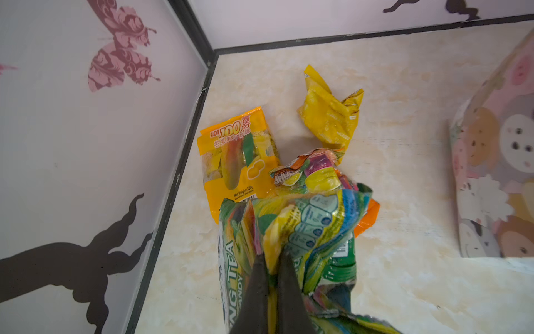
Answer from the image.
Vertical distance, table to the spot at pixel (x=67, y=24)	22.4 centimetres.
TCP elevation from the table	22.2 centimetres.
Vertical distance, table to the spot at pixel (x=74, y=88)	18.2 centimetres.
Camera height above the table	32.6 centimetres.
